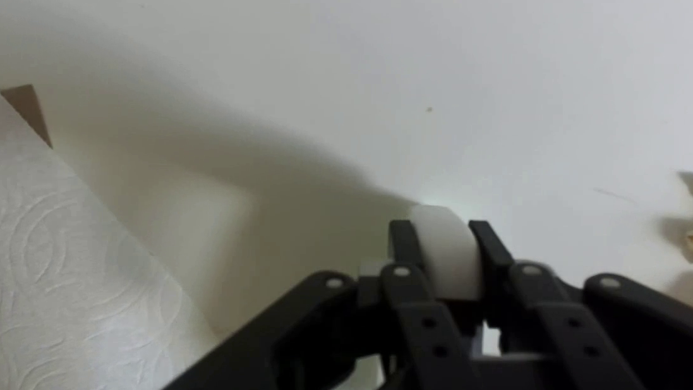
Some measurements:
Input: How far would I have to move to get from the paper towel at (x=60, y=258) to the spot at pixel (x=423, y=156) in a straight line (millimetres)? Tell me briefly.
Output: It comes to 168 mm.
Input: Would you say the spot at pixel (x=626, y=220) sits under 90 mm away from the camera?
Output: No
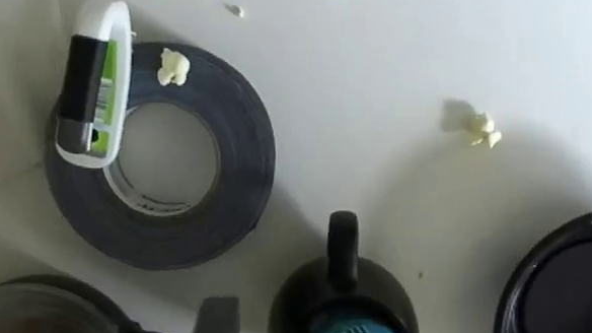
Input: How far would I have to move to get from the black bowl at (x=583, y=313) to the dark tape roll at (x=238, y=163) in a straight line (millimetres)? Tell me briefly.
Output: It comes to 289 mm.
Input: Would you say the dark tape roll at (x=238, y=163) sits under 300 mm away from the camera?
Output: No
